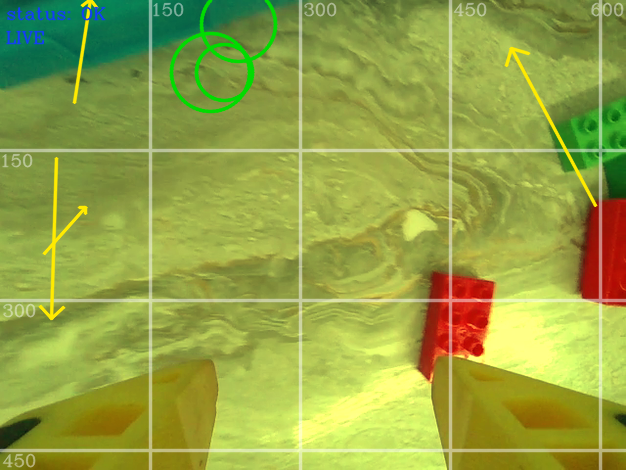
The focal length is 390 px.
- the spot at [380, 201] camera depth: 0.235 m.
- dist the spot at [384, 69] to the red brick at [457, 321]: 0.157 m.
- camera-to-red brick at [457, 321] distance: 0.222 m.
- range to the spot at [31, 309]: 0.216 m.
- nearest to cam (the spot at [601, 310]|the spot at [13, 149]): The spot at [13, 149].
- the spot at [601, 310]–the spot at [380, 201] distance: 0.167 m.
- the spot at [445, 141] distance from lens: 0.238 m.
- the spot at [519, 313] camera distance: 0.246 m.
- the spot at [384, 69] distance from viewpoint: 0.233 m.
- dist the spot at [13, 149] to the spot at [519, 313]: 0.319 m.
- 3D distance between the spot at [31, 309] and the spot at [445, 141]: 0.263 m.
